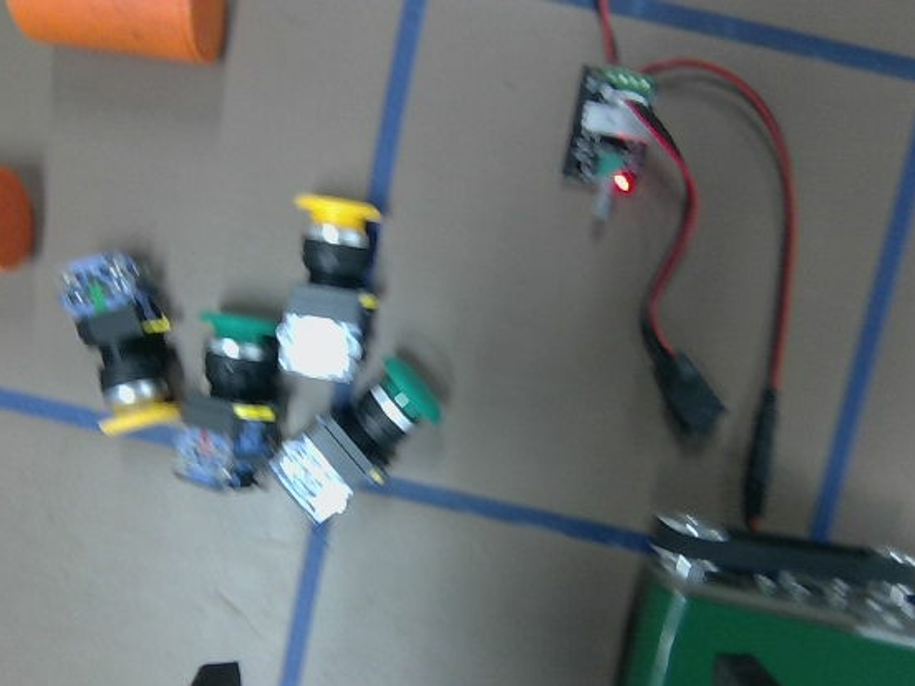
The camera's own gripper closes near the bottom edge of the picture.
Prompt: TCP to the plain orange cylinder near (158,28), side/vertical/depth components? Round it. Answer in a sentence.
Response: Your fingertips get to the plain orange cylinder near (158,28) if you move the hand 5 inches to the left, 8 inches up and 7 inches forward.

